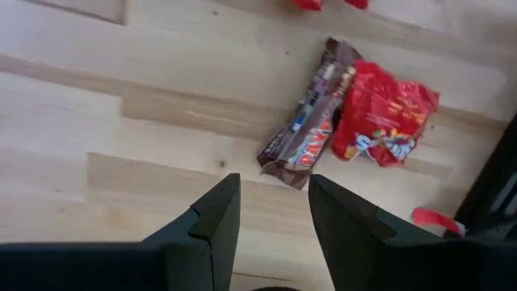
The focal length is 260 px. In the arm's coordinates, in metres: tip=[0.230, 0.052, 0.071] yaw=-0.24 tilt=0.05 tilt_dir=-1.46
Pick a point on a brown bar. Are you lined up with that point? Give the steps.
Brown bar: at (311, 121)
Where the gripper would land: (270, 123)
Error right in the image ≈ 0.024 m
Error up in the image ≈ 0.008 m
Image right, in the arm's axes = (cos(yaw), sin(yaw)) = (cos(-0.24), sin(-0.24)) = (0.971, -0.238)
Image up, in the arm's axes = (-sin(yaw), cos(yaw)) = (0.238, 0.971)
Move = error right * image right + error up * image up = 0.024 * (0.971, -0.238) + 0.008 * (0.238, 0.971) = (0.025, 0.002) m
Goal = tip + move = (0.230, 0.052) + (0.025, 0.002) = (0.255, 0.054) m
Length of the move = sqrt(0.025^2 + 0.002^2) = 0.025 m
Lined up (within 0.02 m)? 0.025 >= 0.02, so no
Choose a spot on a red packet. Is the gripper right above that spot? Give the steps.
Red packet: at (384, 117)
Where the gripper would land: (270, 123)
Error right in the image ≈ 0.068 m
Error up in the image ≈ 0.012 m
Image right, in the arm's axes = (cos(yaw), sin(yaw)) = (cos(-0.24), sin(-0.24)) = (0.971, -0.238)
Image up, in the arm's axes = (-sin(yaw), cos(yaw)) = (0.238, 0.971)
Move = error right * image right + error up * image up = 0.068 * (0.971, -0.238) + 0.012 * (0.238, 0.971) = (0.069, -0.005) m
Goal = tip + move = (0.230, 0.052) + (0.069, -0.005) = (0.299, 0.047) m
Length of the move = sqrt(0.069^2 + (-0.005)^2) = 0.069 m
Lined up (within 0.02 m)? 0.069 >= 0.02, so no
